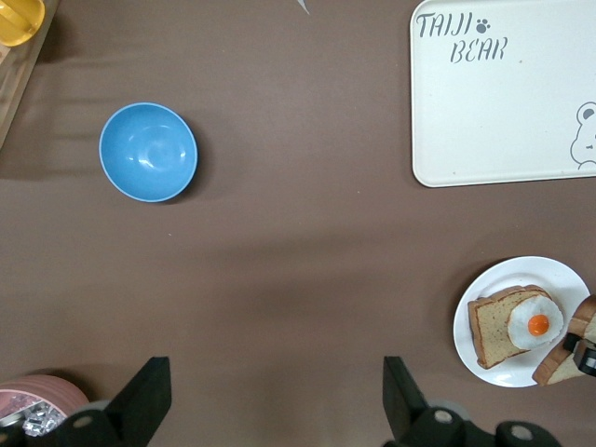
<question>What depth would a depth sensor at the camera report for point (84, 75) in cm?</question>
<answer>About 52.2 centimetres.</answer>
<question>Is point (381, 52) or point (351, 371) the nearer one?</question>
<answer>Point (381, 52).</answer>
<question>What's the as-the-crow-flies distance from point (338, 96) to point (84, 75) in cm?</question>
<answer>About 37.3 centimetres.</answer>
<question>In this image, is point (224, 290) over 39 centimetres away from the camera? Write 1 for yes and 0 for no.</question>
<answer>1</answer>
